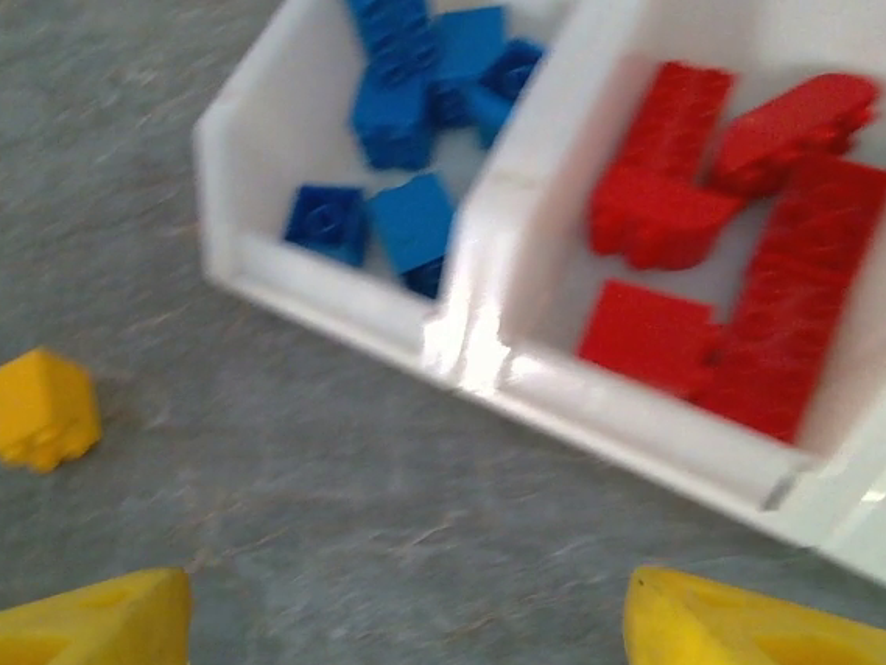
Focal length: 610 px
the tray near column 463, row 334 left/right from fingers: Right by 0.7 inches.
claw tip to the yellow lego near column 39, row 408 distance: 8.9 inches.
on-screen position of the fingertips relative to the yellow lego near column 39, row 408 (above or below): Below.
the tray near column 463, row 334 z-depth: 8.1 inches.
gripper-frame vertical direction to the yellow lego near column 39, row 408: Down.
